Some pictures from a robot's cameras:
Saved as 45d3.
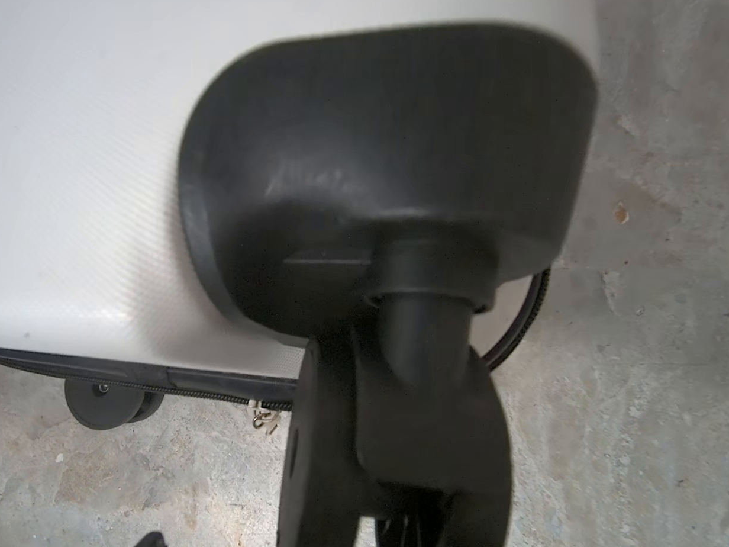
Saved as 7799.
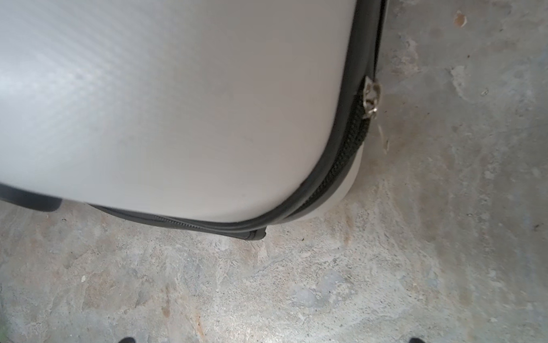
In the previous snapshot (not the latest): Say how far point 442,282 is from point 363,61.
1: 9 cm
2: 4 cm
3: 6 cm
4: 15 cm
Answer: 2: 4 cm
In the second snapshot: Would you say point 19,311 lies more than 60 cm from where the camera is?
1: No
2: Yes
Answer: 1: No
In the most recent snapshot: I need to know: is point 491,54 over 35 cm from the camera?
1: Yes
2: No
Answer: 2: No
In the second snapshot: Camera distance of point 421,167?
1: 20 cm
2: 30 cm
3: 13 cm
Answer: 1: 20 cm
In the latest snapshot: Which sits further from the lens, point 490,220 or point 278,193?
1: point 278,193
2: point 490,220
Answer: 2: point 490,220
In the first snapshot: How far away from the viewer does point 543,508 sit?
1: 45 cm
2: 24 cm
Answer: 2: 24 cm
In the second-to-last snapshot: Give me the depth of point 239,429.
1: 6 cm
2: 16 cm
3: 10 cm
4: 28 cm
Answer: 4: 28 cm
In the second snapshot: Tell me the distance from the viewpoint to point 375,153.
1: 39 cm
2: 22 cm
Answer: 2: 22 cm
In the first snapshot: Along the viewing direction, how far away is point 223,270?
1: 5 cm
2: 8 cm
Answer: 2: 8 cm
